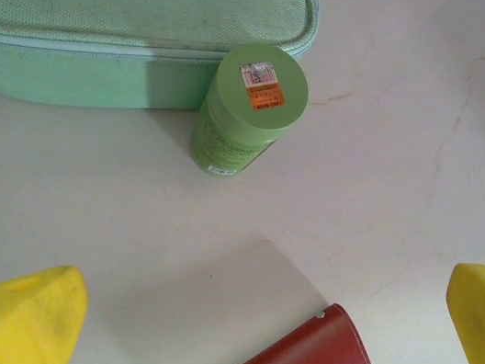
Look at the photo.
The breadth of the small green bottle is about 44 mm.
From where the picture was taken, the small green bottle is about 173 mm away.
